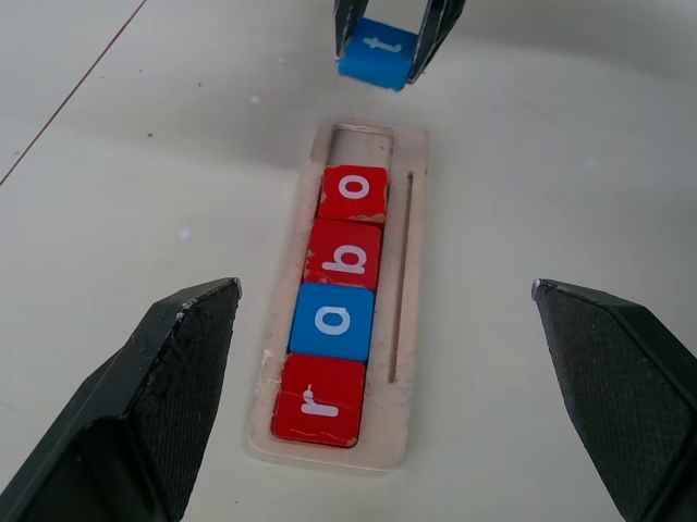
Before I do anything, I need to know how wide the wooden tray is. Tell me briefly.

That'd be about 61 mm.

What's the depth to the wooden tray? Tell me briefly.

171 mm or so.

